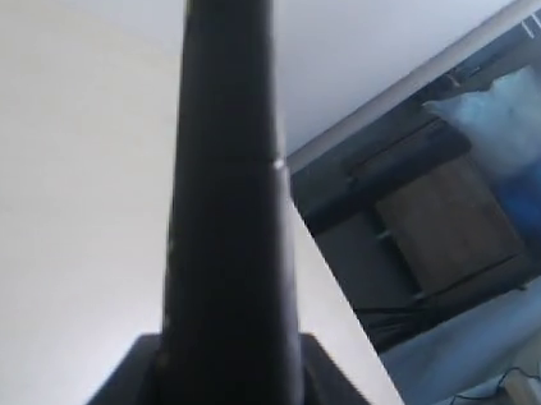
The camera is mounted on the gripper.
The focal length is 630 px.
Quick one: how much further out is the surface at (444,4) than the surface at (247,1)?
Roughly 99 cm.

What's the range from the camera to the surface at (113,61)?
Roughly 62 cm.

Give me the range from the camera to the surface at (315,251).
Roughly 81 cm.

